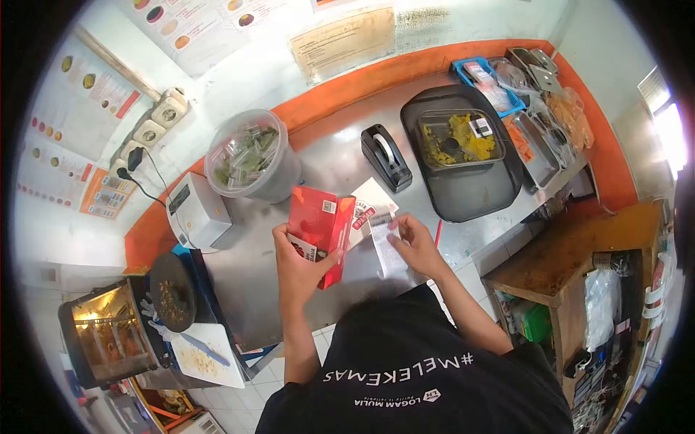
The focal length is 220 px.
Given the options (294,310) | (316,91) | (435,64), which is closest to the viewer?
(294,310)

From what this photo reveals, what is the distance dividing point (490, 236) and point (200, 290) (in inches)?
43.74

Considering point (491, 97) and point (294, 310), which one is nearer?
point (294, 310)

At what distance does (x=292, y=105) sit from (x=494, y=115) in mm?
692

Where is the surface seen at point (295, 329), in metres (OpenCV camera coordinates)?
(-0.103, 0.196, 0.345)

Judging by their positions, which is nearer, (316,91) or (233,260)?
(316,91)

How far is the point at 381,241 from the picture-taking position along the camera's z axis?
445mm

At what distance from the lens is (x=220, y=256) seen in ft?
2.454

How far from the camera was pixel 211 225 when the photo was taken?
0.627 metres

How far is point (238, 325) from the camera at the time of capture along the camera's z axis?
69.9 cm

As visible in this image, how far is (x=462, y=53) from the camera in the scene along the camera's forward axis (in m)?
0.659

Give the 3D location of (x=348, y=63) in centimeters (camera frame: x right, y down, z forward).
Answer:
(-1.9, -47.5, 55.9)

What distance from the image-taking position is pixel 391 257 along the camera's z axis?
1.438 ft

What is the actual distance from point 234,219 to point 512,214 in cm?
100.7

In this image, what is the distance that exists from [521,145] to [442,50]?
18.81 inches

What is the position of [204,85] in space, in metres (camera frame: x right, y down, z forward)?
(-0.379, -0.336, 0.388)

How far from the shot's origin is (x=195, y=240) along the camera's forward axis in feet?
2.055

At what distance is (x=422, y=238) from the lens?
40.1cm

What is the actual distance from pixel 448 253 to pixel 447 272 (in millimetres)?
267

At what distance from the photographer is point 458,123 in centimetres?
66.5

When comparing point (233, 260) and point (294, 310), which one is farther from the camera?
point (233, 260)

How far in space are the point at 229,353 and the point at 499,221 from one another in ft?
3.670

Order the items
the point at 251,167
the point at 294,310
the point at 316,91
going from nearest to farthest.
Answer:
the point at 294,310
the point at 251,167
the point at 316,91
